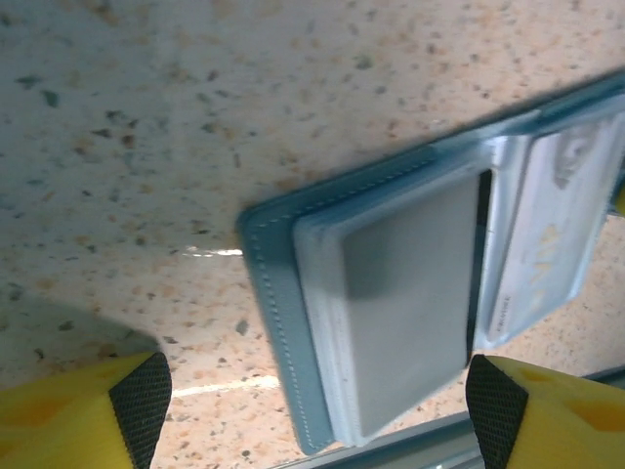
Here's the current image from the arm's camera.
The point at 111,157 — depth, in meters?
Its depth is about 0.070 m.
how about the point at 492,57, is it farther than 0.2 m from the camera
No
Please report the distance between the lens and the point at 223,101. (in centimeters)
Estimated at 7.5 cm.
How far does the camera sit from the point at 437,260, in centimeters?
Around 11.2 cm.
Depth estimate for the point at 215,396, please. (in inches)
About 4.3 in.
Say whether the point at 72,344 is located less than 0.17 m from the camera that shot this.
Yes
